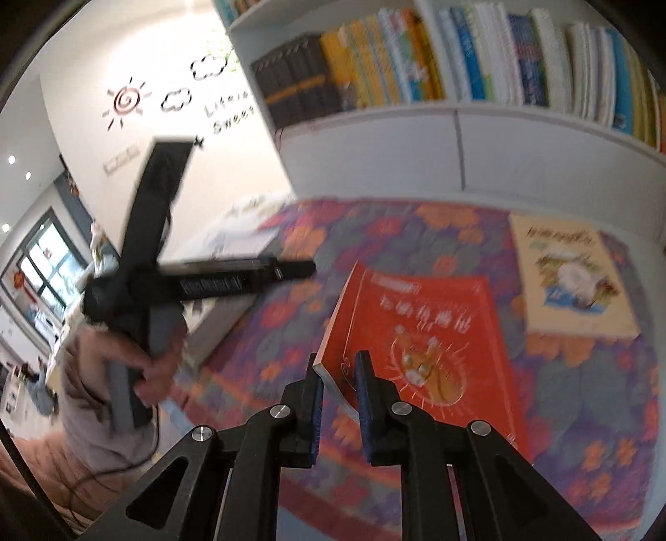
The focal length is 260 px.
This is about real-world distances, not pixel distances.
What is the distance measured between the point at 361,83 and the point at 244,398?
63.4cm

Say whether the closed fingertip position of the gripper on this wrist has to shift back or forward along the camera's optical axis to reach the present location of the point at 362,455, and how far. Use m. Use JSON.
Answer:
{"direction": "forward", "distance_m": 0.056}

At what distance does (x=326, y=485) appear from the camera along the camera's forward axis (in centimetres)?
17.2

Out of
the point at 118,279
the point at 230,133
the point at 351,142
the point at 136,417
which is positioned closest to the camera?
the point at 118,279

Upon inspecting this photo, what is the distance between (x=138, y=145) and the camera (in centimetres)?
100.7

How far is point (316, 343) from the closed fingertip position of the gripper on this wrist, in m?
0.160

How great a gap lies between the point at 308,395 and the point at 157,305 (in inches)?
4.33

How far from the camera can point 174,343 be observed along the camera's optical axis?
0.158m

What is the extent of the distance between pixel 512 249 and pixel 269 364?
35.4 cm

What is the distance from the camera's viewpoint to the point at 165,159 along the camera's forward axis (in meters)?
0.119

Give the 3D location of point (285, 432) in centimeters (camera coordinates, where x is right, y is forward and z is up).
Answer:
(-1.6, 7.3, -4.4)

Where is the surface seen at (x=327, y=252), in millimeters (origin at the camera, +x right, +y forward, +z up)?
(-13, 404, 67)

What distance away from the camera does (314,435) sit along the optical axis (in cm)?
7.3

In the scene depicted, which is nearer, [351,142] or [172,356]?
[172,356]

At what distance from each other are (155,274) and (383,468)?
217 mm

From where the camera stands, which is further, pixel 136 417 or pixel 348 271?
pixel 348 271

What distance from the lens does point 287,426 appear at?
2.91 inches

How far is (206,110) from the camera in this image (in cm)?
127.8

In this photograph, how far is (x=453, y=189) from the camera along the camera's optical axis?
0.468 metres

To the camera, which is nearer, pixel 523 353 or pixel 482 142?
pixel 523 353

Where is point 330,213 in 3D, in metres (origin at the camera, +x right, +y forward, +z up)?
(-0.011, 0.502, 0.165)

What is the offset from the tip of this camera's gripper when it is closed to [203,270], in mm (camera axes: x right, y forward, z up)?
(-78, 6, 51)

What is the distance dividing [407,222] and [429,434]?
38.4 centimetres

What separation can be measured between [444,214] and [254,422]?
42.3 cm

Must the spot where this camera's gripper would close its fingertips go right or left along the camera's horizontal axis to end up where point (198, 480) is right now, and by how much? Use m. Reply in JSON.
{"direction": "left", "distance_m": 0.037}

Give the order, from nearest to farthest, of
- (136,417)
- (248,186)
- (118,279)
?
(118,279)
(136,417)
(248,186)

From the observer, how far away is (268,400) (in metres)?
0.249
